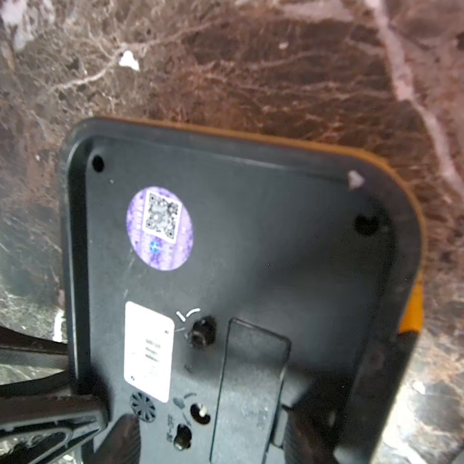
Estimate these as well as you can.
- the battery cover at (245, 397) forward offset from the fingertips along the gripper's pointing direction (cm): 0.6
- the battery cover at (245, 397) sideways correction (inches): right: 0.4
